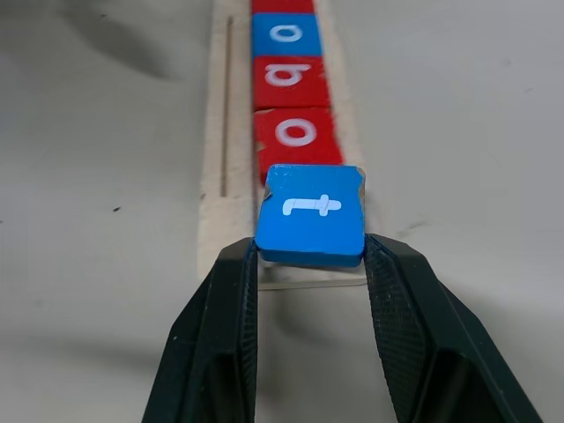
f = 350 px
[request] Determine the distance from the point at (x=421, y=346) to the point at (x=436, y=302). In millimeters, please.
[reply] 9
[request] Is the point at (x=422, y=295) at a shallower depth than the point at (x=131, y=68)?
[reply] yep
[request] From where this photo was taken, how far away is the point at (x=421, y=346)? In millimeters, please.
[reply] 60
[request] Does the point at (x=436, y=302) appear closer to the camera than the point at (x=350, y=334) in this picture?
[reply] yep
